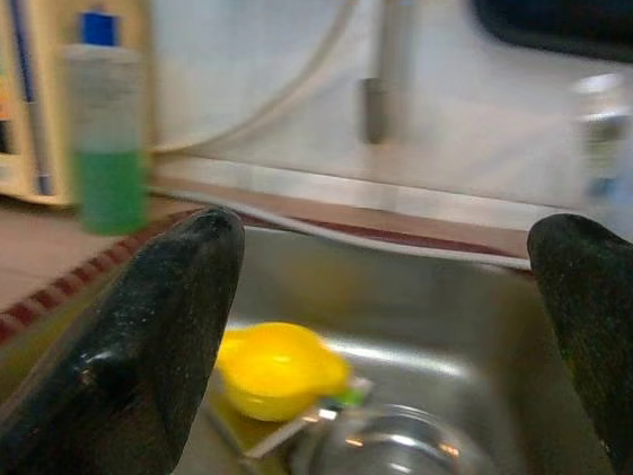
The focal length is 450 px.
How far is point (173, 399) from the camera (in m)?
0.066
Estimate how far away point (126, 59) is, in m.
0.396
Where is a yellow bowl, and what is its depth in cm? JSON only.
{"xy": [275, 367], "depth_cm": 47.2}
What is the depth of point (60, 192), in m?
0.434
